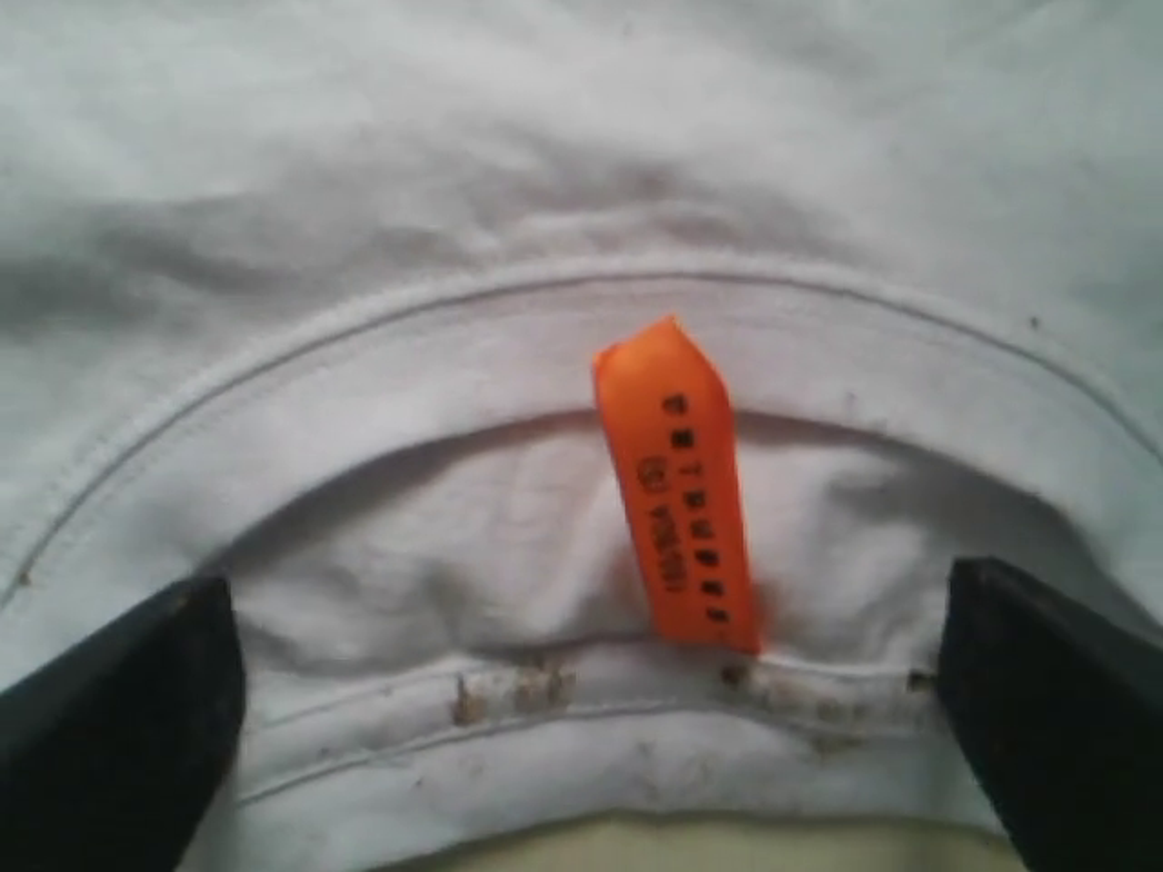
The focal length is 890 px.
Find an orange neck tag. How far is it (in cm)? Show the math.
Pixel: (682, 493)
Edge pixels: (625, 507), (738, 479)
Span in the image = √((738 − 625)² + (507 − 479)²) = 116 px
True span ≈ 1.4 cm
Distance from the camera = focal length × true span / span in the image = 890 × 1.4 / 116 = 10.7 cm
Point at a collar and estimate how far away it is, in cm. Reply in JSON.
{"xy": [547, 691], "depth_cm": 12.4}
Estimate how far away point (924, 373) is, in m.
0.118
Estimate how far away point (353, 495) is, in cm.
11.8
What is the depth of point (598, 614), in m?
0.121
